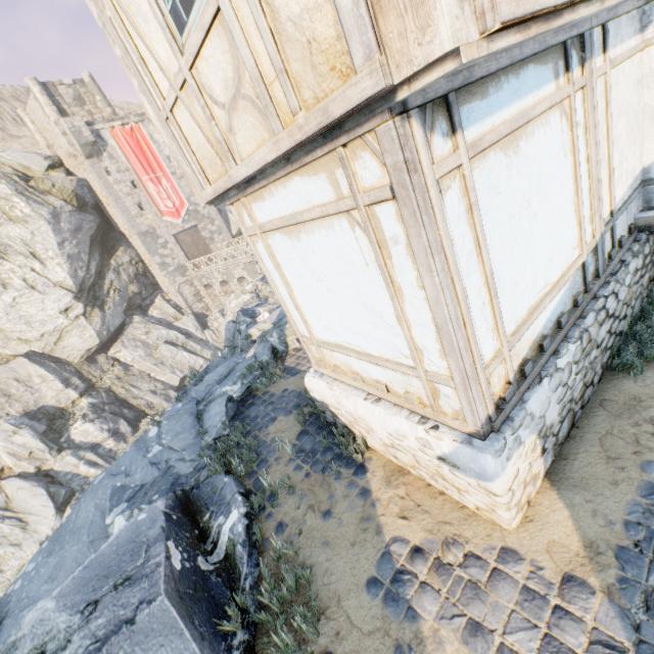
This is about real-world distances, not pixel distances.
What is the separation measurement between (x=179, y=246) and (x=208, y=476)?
31.3 m

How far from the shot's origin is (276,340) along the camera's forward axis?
9.02 metres

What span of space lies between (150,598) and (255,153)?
4.18 meters

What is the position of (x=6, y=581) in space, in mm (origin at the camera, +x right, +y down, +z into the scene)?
(-16211, 12901, 16547)

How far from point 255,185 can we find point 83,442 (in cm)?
2656

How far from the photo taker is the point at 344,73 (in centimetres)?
186

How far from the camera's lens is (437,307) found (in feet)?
8.53

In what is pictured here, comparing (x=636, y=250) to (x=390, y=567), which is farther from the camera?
(x=636, y=250)

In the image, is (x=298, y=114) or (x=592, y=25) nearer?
(x=298, y=114)

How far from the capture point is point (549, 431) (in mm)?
3533

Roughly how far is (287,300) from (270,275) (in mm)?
448

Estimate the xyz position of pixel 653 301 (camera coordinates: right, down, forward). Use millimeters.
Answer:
(4871, -374, 4879)

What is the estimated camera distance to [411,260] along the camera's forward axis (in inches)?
101

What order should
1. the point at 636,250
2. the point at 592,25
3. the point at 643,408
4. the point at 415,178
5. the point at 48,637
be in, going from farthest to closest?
the point at 636,250, the point at 643,408, the point at 592,25, the point at 48,637, the point at 415,178

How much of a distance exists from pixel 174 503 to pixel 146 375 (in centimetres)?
2674

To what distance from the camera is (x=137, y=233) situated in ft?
96.6

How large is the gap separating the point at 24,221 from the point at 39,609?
102ft

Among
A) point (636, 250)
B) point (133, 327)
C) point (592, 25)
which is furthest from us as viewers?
point (133, 327)

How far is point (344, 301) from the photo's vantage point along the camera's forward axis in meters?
3.67

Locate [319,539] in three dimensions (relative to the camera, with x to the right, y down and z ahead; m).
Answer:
(-0.10, 2.64, 4.07)

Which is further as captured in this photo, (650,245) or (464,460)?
(650,245)

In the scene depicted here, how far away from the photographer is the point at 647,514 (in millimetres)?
3000

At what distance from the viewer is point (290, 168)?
9.66 feet
